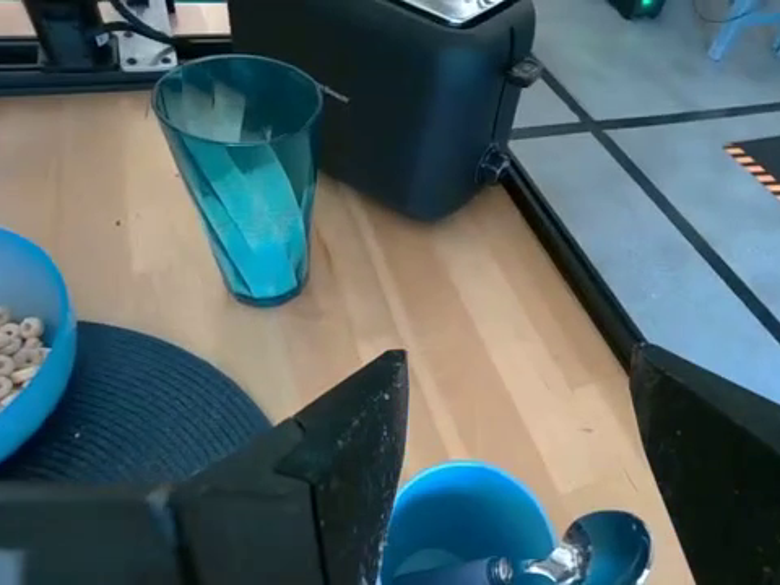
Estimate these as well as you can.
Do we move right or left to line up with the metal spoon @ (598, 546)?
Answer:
My answer: right.
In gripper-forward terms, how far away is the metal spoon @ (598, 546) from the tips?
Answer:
Something like 5.7 cm.
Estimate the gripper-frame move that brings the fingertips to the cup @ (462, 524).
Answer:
Move the gripper 0.9 cm left, 15.3 cm down and 11.5 cm forward.
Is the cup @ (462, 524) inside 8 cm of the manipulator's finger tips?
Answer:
no
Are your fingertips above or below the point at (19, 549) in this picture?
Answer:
In the picture, the fingertips are above the point at (19, 549).
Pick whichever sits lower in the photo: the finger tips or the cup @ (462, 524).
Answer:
In the photo, the cup @ (462, 524) appears lower than the finger tips.
